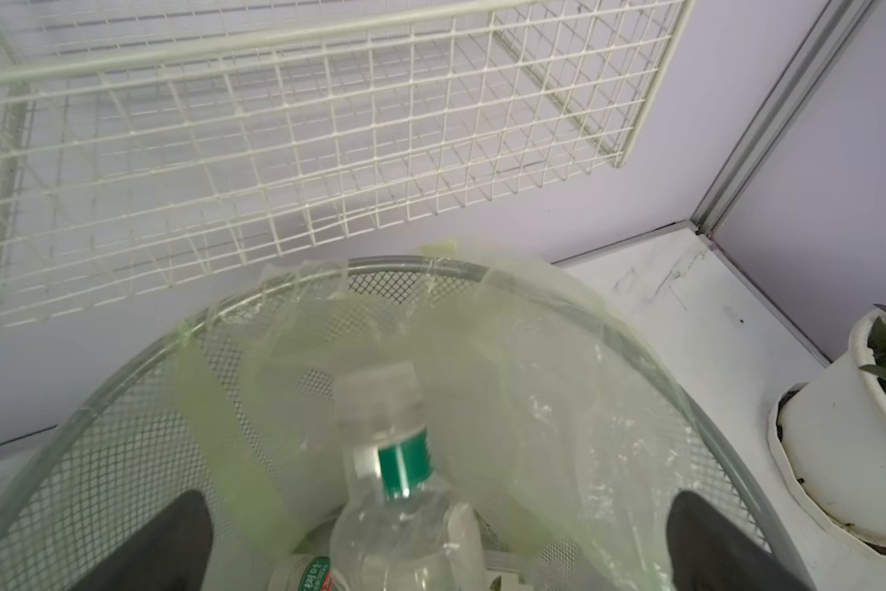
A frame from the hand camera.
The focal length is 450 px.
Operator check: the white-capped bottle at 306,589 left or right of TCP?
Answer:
left
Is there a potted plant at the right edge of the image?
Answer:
Yes, there is.
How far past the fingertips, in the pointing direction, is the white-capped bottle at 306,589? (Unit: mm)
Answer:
128 millimetres
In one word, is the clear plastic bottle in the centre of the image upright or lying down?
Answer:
Upright
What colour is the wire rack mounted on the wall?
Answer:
White or cream
